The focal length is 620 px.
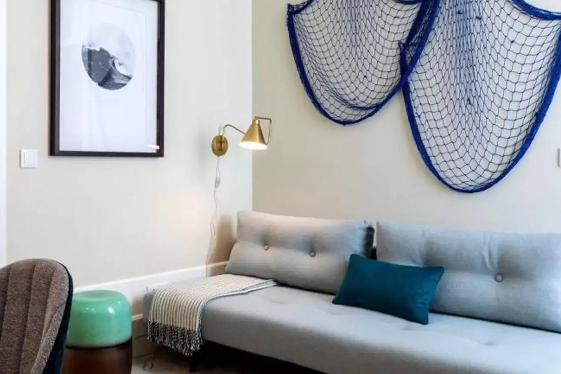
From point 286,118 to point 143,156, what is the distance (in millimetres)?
1009

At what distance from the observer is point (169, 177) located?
3542 mm

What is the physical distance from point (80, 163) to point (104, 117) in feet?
0.92

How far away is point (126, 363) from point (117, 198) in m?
0.88

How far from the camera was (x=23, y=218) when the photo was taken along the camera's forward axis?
282cm

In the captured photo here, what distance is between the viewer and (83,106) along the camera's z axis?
10.0 feet

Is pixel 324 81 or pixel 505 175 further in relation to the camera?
pixel 324 81

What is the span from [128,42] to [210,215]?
1.17m

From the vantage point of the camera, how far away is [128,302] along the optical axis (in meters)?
2.89

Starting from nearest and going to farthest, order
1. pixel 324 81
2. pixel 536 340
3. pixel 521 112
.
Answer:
pixel 536 340 → pixel 521 112 → pixel 324 81

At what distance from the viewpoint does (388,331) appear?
8.70ft

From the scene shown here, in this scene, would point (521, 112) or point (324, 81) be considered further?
point (324, 81)

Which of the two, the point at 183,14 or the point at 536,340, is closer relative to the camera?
the point at 536,340

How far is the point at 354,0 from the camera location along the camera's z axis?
11.9ft

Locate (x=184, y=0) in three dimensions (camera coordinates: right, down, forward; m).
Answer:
(-0.58, -1.10, 3.60)

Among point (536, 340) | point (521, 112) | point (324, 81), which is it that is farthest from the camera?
point (324, 81)

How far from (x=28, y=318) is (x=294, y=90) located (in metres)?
2.96

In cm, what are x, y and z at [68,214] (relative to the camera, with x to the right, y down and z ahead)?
(-107, 14, 302)

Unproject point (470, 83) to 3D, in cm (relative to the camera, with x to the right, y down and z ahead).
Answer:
(94, -52, 324)

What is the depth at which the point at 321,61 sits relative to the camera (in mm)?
3755

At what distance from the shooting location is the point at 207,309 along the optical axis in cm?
307

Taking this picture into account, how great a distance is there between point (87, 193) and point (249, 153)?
4.24 feet

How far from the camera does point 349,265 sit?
10.4ft
